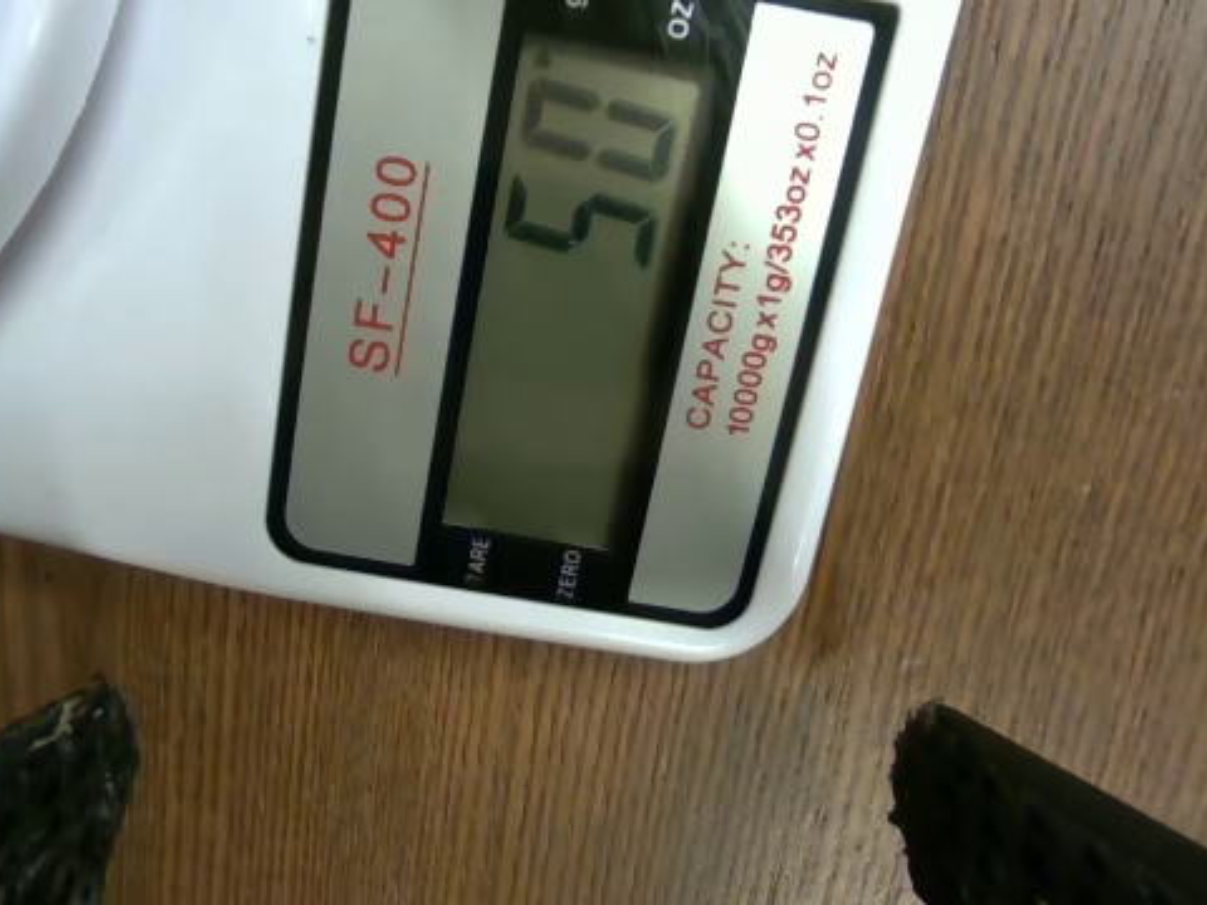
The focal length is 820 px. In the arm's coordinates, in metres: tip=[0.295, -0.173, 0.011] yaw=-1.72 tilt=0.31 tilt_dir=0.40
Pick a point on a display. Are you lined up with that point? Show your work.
Display: pixel (609, 109)
Going straight down, the gripper lands at: (547, 664)
Error right in the picture ≈ 0.008 m
Error up in the picture ≈ 0.071 m
Picture right, in the arm's axes = (cos(yaw), sin(yaw)) = (cos(-1.72), sin(-1.72)) = (-0.149, -0.989)
Picture up, in the arm's axes = (-sin(yaw), cos(yaw)) = (0.989, -0.149)
Move = error right × picture right + error up × picture up = 0.008 × (-0.149, -0.989) + 0.071 × (0.989, -0.149) = (0.069, -0.018) m
New position = tip + move = (0.295, -0.173) + (0.069, -0.018) = (0.364, -0.191) m
Distance to move = √(0.069² + (-0.018)²) = 0.071 m
Lined up (within 0.02 m)? 0.071 ≥ 0.02, so no
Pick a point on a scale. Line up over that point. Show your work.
Scale: pixel (559, 227)
Going straight down, the gripper lands at: (547, 664)
Error right in the picture ≈ 0.002 m
Error up in the picture ≈ 0.059 m
Picture right, in the arm's axes = (cos(yaw), sin(yaw)) = (cos(-1.72), sin(-1.72)) = (-0.149, -0.989)
Picture up, in the arm's axes = (-sin(yaw), cos(yaw)) = (0.989, -0.149)
Move = error right × picture right + error up × picture up = 0.002 × (-0.149, -0.989) + 0.059 × (0.989, -0.149) = (0.058, -0.011) m
New position = tip + move = (0.295, -0.173) + (0.058, -0.011) = (0.353, -0.184) m
Distance to move = √(0.058² + (-0.011)²) = 0.059 m
Lined up already (within 0.02 m)? 0.059 ≥ 0.02, so no
